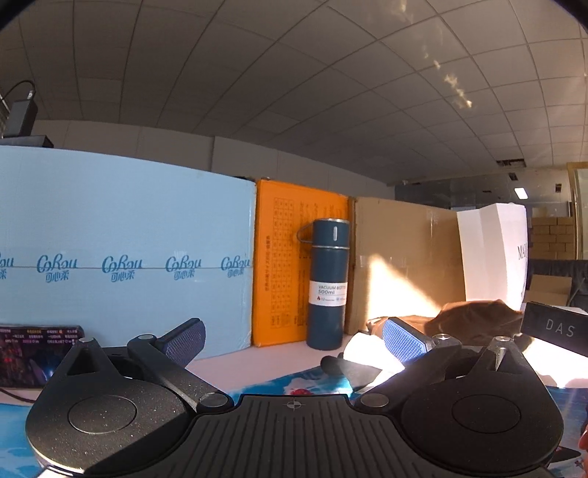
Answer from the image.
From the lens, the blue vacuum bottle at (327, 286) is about 0.429 m away.
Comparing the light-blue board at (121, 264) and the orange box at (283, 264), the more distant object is the orange box.
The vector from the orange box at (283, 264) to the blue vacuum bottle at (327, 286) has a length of 0.083 m.
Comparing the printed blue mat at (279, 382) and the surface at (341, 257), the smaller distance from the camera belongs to the printed blue mat at (279, 382).
